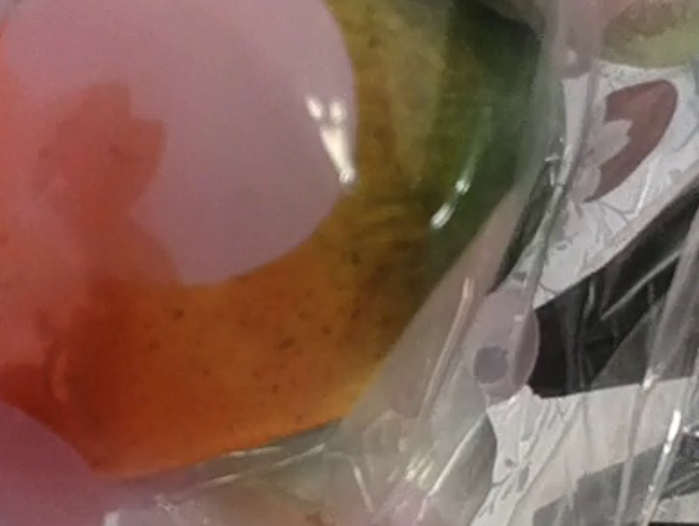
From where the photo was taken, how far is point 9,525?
0.091 meters

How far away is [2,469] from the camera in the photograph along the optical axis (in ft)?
0.285

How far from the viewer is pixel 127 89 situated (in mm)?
79

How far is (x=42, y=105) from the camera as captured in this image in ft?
0.251

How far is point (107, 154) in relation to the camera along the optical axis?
0.262 feet
